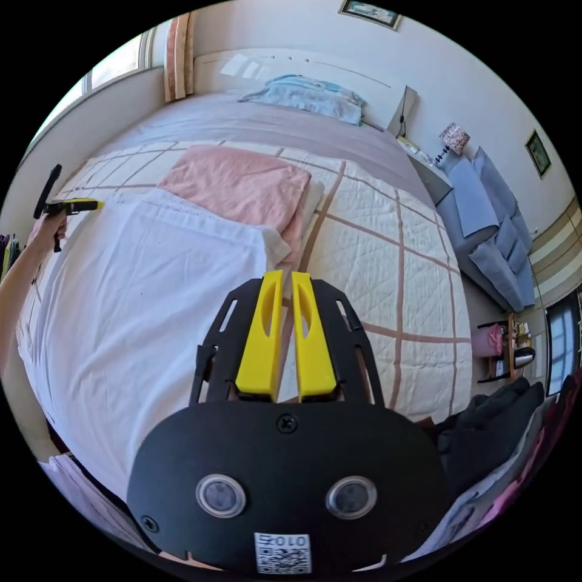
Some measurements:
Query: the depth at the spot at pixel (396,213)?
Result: About 364 mm from the camera.
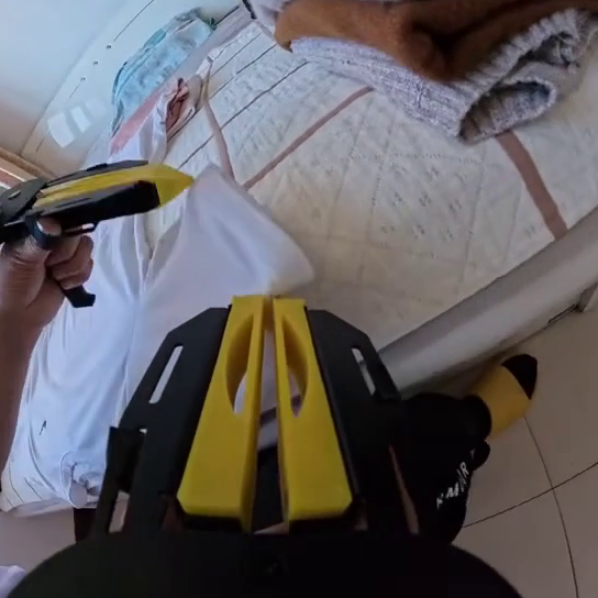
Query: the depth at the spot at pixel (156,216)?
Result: About 390 mm from the camera.
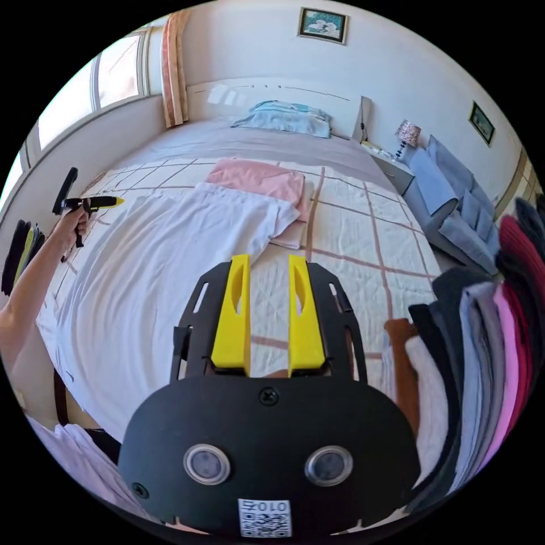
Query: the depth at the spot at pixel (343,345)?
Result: About 64 mm from the camera.
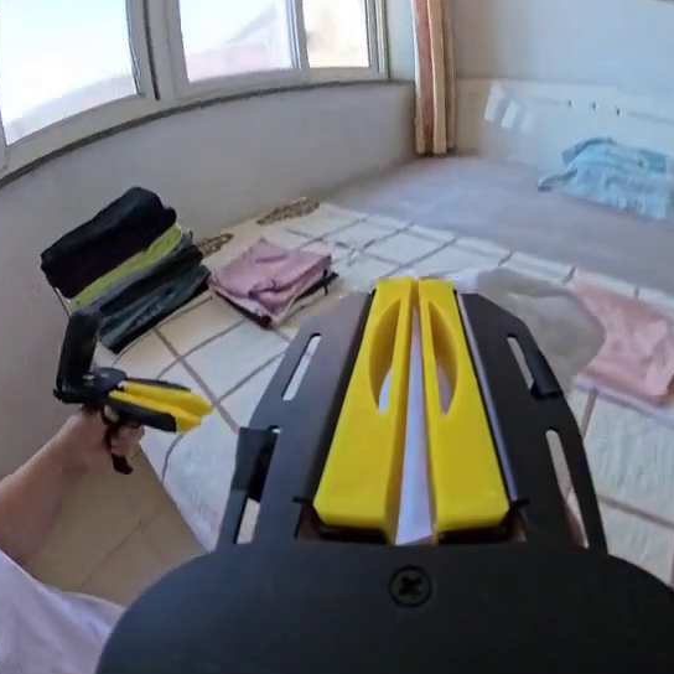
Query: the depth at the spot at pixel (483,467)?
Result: About 63 mm from the camera.
